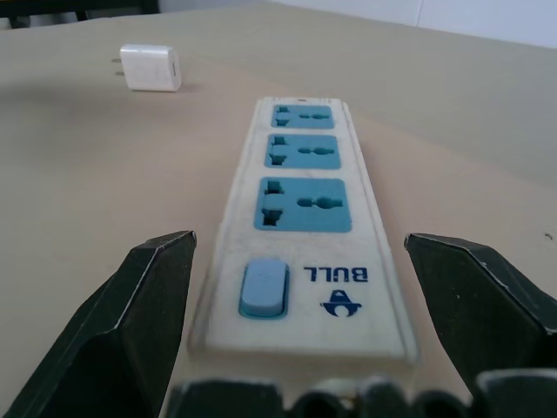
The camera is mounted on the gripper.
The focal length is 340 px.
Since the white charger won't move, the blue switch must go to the left in the image to meet it.
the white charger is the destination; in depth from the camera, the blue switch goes farther
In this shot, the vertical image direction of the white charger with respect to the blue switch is up.
